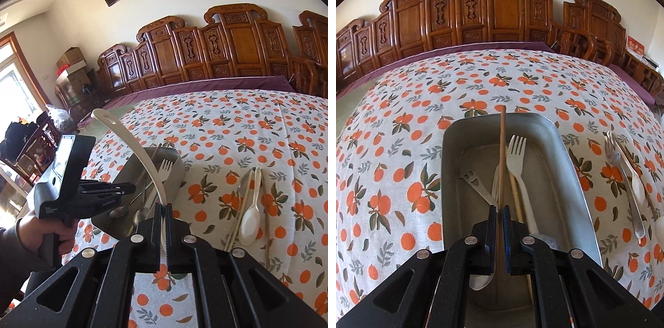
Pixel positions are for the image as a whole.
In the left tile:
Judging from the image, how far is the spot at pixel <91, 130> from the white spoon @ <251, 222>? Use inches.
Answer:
About 34.6 in.
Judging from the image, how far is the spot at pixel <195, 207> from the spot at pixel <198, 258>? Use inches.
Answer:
About 8.4 in.
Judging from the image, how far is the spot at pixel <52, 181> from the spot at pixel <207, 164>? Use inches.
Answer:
About 11.6 in.
